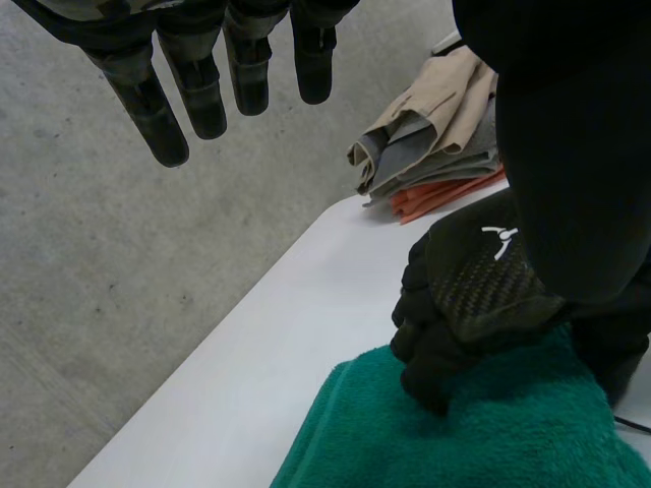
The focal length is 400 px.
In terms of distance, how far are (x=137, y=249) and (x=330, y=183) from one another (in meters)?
0.513

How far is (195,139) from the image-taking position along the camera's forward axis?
75.5 cm

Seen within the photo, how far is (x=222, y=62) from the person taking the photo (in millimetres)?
826

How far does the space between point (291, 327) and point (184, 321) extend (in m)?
0.242

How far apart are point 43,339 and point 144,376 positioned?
0.497 ft

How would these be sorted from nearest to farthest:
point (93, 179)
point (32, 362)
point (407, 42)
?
point (32, 362) → point (93, 179) → point (407, 42)

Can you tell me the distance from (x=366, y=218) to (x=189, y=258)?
1.074 ft

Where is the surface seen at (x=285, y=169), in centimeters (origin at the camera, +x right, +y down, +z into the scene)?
(-9.4, -17.8, 91.2)

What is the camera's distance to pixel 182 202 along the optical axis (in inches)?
28.17

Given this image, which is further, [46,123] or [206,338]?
[206,338]

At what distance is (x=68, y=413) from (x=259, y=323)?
282 millimetres

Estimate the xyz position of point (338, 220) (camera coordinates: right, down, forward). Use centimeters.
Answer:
(2.5, -5.8, 84.7)

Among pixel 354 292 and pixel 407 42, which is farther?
pixel 407 42

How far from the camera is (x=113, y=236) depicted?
2.037 ft

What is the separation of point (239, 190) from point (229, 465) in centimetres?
54.9

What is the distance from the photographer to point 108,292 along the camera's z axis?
1.975 feet

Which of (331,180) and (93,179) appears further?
(331,180)

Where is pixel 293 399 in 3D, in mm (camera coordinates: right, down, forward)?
(-33, 153, 402)

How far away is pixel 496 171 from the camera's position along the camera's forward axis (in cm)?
54.6

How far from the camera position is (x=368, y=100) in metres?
1.212

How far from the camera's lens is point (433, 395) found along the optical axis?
0.714 ft

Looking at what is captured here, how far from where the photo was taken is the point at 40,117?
578 millimetres

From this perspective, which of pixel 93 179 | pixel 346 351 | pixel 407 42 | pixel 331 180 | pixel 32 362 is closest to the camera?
pixel 346 351
